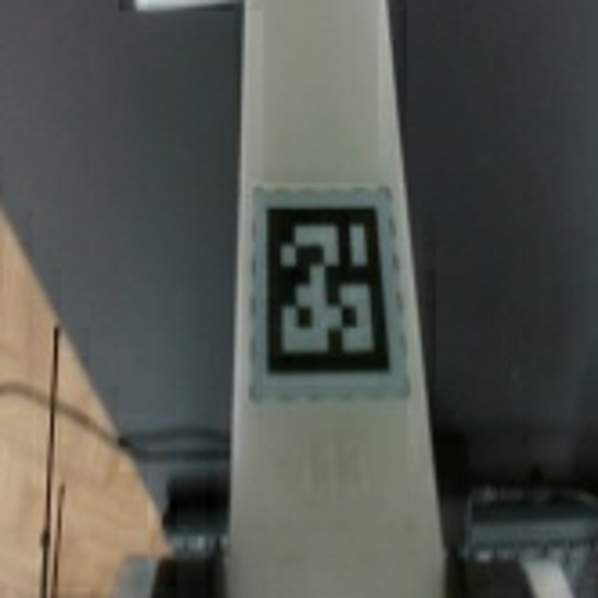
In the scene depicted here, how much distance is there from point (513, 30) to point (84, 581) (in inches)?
109.25

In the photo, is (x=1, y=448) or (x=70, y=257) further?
(x=1, y=448)

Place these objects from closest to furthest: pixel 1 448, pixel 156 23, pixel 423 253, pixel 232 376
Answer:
pixel 156 23 → pixel 423 253 → pixel 232 376 → pixel 1 448

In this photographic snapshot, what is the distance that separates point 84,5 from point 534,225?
0.257 meters

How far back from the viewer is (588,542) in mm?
495

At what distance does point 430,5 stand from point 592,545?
358 millimetres

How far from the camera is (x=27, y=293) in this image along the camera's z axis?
1.664 metres

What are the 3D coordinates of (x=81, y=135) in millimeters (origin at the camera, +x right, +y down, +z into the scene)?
(-125, -53, 326)

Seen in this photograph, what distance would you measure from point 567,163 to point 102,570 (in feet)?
8.626

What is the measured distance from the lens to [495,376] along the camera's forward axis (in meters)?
0.411

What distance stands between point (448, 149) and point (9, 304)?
65.79 inches

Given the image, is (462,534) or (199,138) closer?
(199,138)

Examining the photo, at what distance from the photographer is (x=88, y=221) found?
0.362 metres

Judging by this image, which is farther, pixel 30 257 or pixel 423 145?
pixel 30 257

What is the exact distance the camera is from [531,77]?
0.285 metres

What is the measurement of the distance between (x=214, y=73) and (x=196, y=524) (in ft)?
1.067

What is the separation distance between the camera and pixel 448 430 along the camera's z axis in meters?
0.451

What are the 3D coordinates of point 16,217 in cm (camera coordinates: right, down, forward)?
(-18.1, -2.9, 36.6)

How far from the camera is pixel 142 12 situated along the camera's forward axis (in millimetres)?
283

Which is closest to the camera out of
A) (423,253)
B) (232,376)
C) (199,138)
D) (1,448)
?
(199,138)

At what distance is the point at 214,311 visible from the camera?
398 mm

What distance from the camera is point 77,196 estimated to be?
1.152 ft

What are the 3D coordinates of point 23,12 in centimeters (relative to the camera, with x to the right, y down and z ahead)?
(-13.9, -8.2, 28.8)
